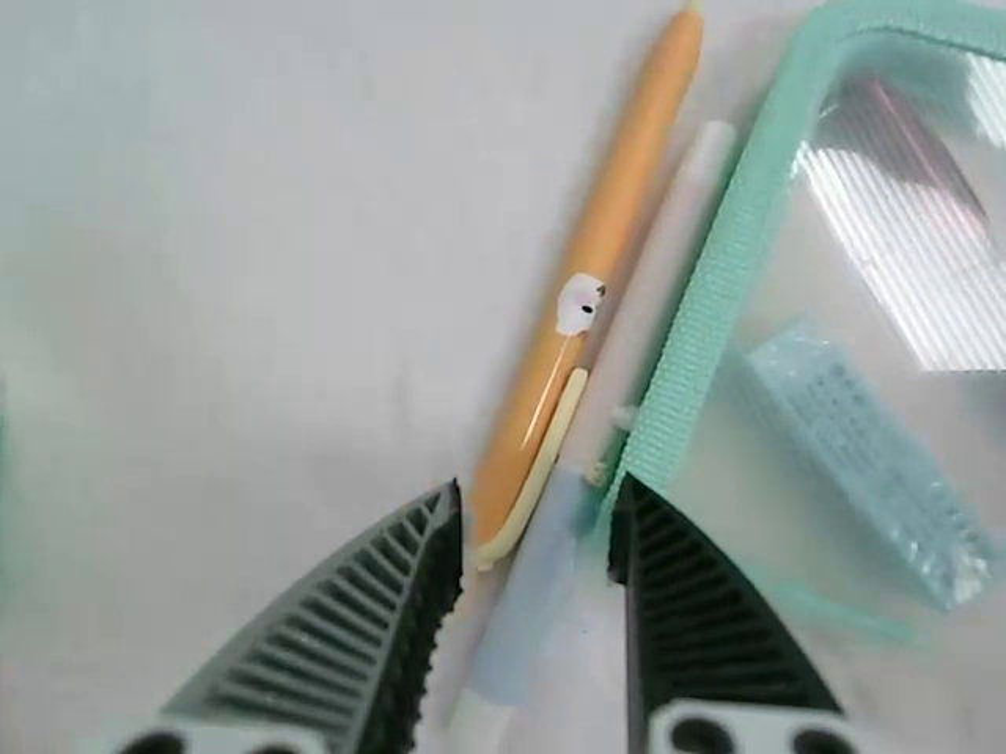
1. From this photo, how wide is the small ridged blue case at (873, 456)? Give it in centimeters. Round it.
2
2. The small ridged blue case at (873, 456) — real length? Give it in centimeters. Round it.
7
